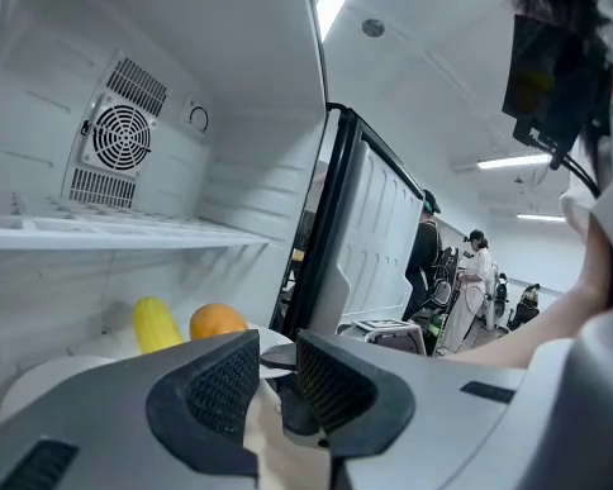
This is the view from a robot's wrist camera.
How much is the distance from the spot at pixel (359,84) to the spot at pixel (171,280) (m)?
roughly 3.443 m
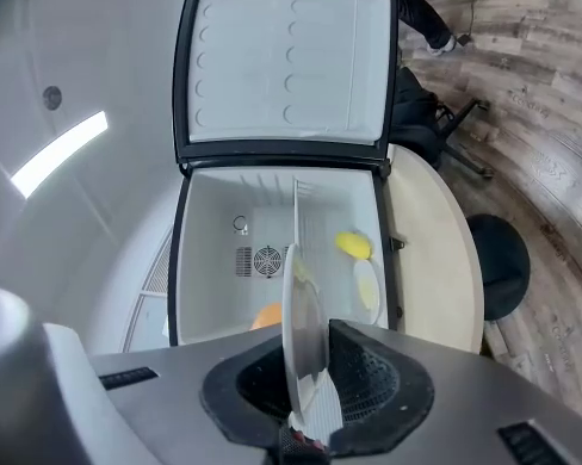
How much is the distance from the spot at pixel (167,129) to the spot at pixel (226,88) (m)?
roughly 2.851 m
